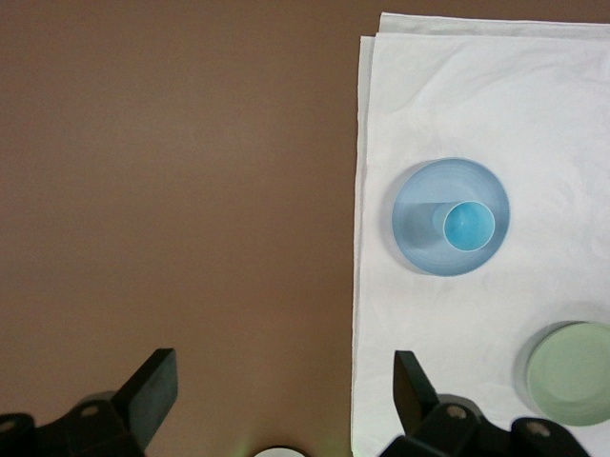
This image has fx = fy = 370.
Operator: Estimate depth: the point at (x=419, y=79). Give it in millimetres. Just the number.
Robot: 596
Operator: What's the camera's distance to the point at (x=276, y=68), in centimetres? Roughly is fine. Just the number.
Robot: 60
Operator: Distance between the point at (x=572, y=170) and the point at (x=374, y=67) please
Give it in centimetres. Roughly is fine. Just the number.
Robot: 38
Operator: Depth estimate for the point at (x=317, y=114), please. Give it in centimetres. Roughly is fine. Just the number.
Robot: 61
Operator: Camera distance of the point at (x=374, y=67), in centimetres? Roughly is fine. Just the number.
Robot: 60
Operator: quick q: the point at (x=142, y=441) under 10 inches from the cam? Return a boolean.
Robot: True
